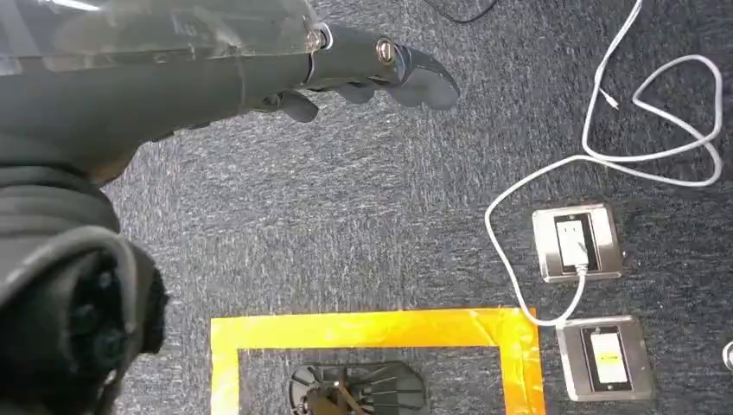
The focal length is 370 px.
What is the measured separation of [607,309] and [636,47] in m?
0.391

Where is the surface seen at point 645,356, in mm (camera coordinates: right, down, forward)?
(377, 204, 507)

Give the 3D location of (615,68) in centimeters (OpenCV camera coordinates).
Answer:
(36.2, -21.1, 54.9)

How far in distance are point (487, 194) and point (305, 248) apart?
1.045ft

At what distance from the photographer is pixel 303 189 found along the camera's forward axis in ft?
2.170

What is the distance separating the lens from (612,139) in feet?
1.766

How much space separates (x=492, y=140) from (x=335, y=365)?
0.445m

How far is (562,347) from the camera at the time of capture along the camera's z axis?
1.752ft

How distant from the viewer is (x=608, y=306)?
52.4 centimetres

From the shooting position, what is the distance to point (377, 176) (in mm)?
628

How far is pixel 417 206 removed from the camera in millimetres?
605

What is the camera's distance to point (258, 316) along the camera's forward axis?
66.1 cm

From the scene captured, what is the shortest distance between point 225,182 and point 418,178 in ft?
1.214

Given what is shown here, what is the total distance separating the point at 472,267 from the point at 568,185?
18.8 cm

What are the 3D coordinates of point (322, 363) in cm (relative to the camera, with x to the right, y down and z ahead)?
(-8.5, 26.0, 62.2)

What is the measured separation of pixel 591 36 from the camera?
0.561 meters

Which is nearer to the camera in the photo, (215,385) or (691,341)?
(691,341)

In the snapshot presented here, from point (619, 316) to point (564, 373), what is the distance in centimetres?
11.2

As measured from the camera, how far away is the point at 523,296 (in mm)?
554
